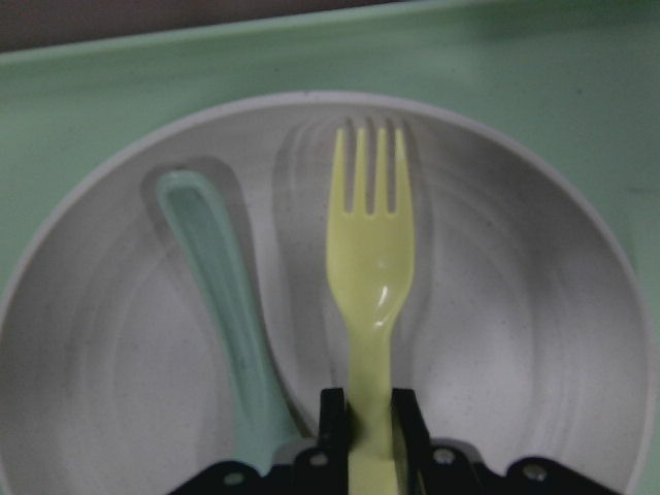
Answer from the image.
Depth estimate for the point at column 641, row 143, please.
15.9 cm.
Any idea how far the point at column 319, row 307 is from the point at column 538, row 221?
7.8 cm.
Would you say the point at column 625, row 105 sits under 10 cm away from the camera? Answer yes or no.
No.
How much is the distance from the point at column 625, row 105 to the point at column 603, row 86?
1.0 cm.
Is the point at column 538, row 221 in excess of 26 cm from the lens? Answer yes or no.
No.
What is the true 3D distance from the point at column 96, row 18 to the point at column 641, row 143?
17.9 cm.
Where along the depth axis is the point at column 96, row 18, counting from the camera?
14.5 cm.
